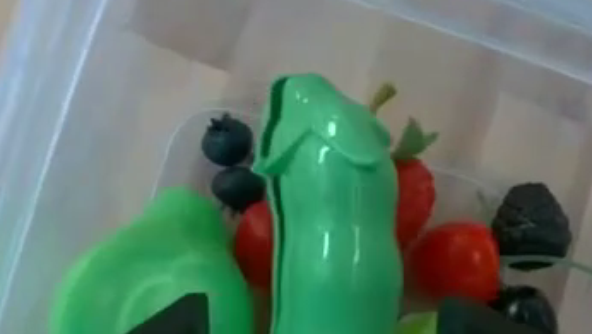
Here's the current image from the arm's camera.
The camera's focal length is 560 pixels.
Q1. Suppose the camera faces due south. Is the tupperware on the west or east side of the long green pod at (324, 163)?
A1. east

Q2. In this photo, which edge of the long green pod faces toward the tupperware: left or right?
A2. left

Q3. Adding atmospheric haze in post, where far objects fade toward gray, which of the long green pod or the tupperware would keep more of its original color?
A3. the long green pod

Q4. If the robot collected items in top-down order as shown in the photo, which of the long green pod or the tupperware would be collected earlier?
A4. the tupperware

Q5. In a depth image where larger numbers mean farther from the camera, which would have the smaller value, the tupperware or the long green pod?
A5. the long green pod

